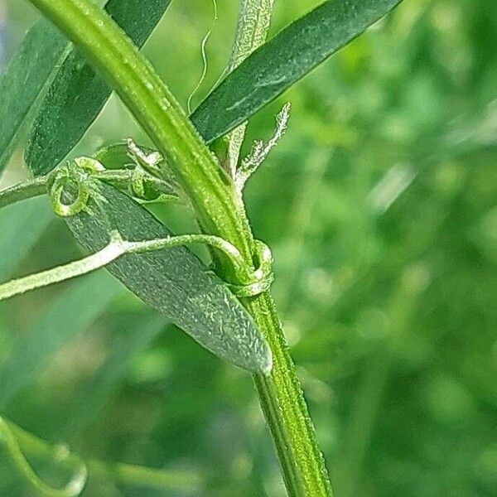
Prompt: Estimate the leaf located at (175, 283)'s real width, not how big it looks in the image. Give it in cm.
Response: 0.5

Prompt: Estimate depth: the leaf located at (175, 283). Give it in cm.
Response: 13.4

Prompt: how long is the leaf located at (175, 283) actually, not in the image
Give it in cm.
Response: 1.9

